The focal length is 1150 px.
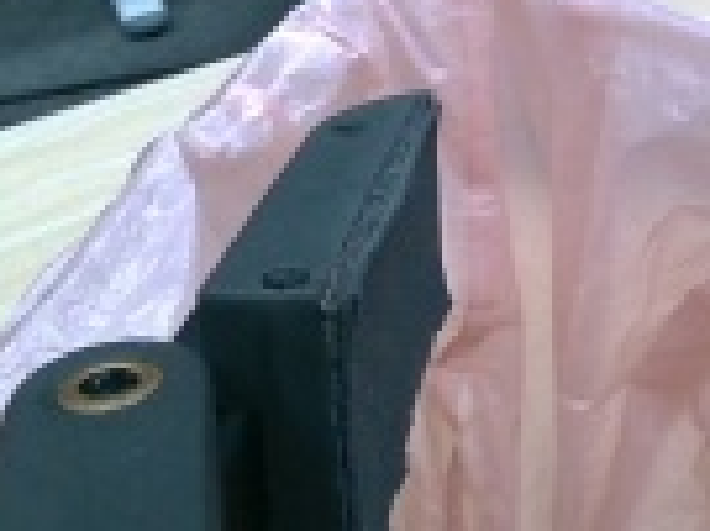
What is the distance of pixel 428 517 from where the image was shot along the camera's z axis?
240 millimetres

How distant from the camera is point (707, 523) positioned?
0.235m

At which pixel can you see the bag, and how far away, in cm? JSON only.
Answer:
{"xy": [675, 391], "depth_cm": 21.9}

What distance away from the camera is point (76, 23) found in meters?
1.917

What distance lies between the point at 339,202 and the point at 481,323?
13.5cm

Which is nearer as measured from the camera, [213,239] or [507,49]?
[213,239]

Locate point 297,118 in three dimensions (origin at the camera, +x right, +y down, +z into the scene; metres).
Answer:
(-0.009, -0.025, 0.197)

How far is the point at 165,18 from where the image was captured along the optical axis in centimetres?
186.4

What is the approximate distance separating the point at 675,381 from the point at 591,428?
22 mm

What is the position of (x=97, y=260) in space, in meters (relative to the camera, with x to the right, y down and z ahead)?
(-0.035, -0.001, 0.171)

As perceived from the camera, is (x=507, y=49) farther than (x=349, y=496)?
Yes

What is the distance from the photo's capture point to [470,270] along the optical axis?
0.218 metres

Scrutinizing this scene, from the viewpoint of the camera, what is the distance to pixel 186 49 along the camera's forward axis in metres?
1.819

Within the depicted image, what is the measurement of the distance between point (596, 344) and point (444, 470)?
4.1cm

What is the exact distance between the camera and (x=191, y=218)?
17.6 centimetres

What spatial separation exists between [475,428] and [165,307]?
8.7cm

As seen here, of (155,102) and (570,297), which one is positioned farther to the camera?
(155,102)

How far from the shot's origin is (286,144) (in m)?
0.193
